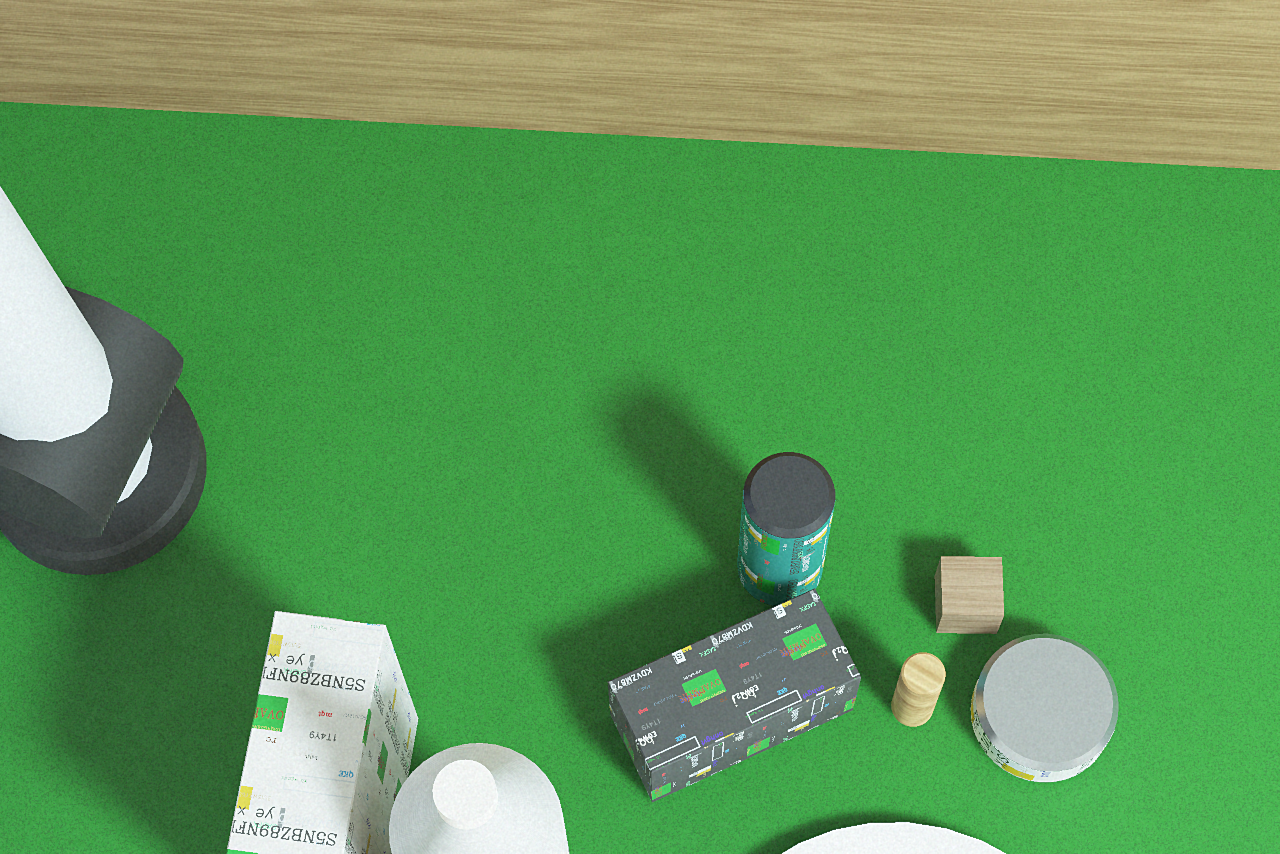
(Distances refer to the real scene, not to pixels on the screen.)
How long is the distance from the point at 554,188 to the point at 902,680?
42.3 cm

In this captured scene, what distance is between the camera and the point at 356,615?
1.52m

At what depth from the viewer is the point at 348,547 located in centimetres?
153.8

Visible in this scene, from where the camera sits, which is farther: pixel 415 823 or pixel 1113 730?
pixel 1113 730

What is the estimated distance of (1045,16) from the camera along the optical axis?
4.844 ft

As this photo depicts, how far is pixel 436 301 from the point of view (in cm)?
160.2

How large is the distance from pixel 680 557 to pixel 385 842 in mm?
261

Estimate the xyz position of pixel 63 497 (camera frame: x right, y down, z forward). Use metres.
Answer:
(-0.331, 0.040, 1.408)

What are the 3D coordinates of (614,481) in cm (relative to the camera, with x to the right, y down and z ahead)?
(-1.6, 3.4, 155.3)

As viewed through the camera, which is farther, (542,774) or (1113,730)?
(1113,730)

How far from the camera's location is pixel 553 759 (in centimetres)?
148.5

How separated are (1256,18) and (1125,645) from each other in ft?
1.27

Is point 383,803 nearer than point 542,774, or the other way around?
point 542,774

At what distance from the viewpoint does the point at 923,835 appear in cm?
144.9

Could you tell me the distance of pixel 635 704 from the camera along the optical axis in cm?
142.3

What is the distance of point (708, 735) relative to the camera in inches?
55.72

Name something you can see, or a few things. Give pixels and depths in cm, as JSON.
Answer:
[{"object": "can", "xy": [784, 527], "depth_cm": 139.8}, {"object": "box", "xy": [733, 694], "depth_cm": 142.4}]

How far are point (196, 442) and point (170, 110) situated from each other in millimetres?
260
